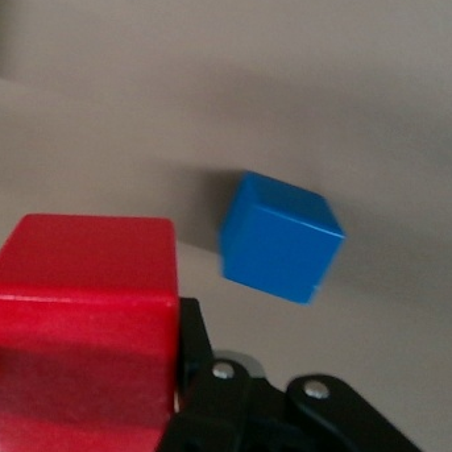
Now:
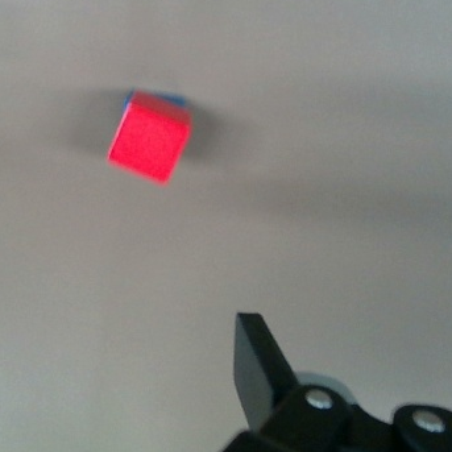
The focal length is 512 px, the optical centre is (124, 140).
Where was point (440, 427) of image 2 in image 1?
on the gripper
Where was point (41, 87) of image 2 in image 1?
[111, 143]
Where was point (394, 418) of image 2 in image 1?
on the gripper
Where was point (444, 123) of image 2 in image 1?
out of view
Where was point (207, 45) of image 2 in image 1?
[380, 125]
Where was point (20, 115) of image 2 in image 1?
[71, 177]
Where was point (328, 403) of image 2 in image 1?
on the gripper
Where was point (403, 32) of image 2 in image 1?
out of view
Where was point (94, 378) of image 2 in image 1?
out of view
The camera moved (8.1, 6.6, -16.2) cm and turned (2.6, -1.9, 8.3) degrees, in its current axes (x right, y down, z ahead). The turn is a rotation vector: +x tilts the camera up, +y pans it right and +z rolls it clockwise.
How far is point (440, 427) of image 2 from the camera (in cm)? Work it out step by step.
Same point in image 1: it moves with the camera, so can't triangulate
Depth by eye ≈ 9.3 cm
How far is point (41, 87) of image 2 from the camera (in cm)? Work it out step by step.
Same point in image 1: (111, 143)
Lens distortion: small
Without the rotation = (111, 143) rotated by (-2.6, 1.9, -8.3) degrees = (130, 167)
Disparity in x = 130 − 41 = 89 px
Pixels from centre = 130 − 124 = 6 px
Depth = (focal length × move right − pixels from centre × move ahead) / disparity = (512 × 8.1 − 6 × (-16.2)) / 89 = (4147.2 − (-97.2)) / 89 = 4244.4 / 89 = 47.7 cm
